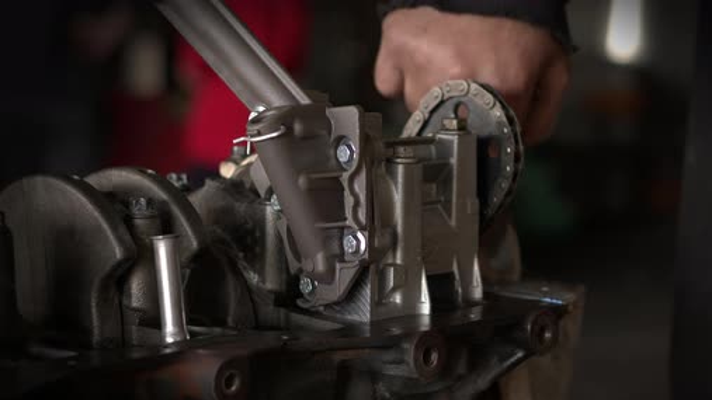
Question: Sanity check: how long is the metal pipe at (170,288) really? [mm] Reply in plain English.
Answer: I make the metal pipe at (170,288) about 55 millimeters.

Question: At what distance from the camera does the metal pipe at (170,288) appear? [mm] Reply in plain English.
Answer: Approximately 801 millimeters.

